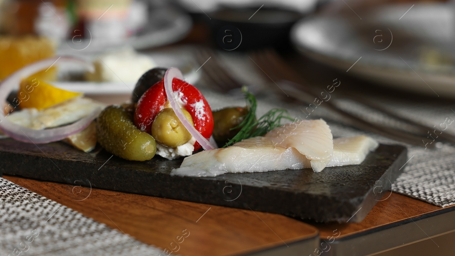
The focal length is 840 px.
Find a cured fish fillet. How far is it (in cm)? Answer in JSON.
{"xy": [282, 153], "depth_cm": 41.2}
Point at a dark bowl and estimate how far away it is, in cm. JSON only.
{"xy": [253, 28], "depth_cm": 68.8}
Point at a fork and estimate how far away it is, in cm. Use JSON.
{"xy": [309, 96], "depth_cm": 55.4}
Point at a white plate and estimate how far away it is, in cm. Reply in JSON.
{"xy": [143, 39], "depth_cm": 67.6}
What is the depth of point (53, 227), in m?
0.378
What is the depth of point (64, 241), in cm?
36.8
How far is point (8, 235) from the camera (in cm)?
37.1
